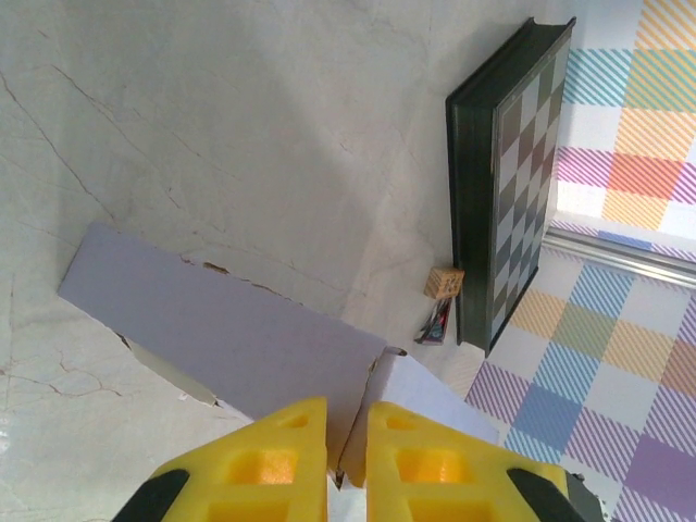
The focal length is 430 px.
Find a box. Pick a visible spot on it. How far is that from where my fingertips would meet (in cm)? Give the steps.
Where the fingertips would meet: pixel (345, 423), depth ≈ 9.3 cm
Box: pixel (240, 347), depth ≈ 11.9 cm
Ahead = object depth - fingertip depth = 11.9 - 9.3 = 2.6 cm
Right of the fingertips ≈ -2.9 cm
Down from the fingertips ≈ -1.1 cm
Total distance = sqrt(ahead^2 + right^2 + down^2) = sqrt(2.6^2 + (-2.9)^2 + (-1.1)^2) = 4.0 cm
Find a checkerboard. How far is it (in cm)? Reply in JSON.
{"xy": [527, 122], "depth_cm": 39.4}
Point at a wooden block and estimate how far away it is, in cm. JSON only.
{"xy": [446, 282], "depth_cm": 43.5}
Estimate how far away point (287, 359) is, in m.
0.11
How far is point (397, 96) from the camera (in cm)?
29.0
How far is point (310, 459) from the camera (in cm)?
6.6
